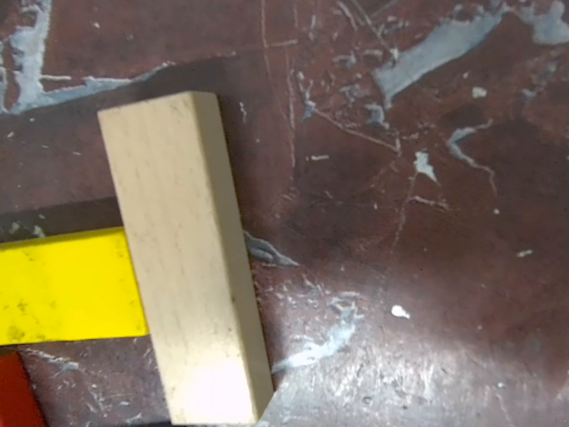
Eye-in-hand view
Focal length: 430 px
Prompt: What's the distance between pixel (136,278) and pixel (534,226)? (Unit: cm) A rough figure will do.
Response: That's roughly 11 centimetres.

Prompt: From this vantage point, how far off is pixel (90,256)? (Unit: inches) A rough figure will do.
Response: Looks like 5 inches.

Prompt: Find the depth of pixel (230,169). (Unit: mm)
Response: The camera is 128 millimetres from pixel (230,169).

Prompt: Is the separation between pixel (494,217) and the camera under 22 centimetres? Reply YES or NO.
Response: YES

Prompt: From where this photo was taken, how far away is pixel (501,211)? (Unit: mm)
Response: Roughly 107 millimetres.

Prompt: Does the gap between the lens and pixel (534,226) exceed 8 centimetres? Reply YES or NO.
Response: YES

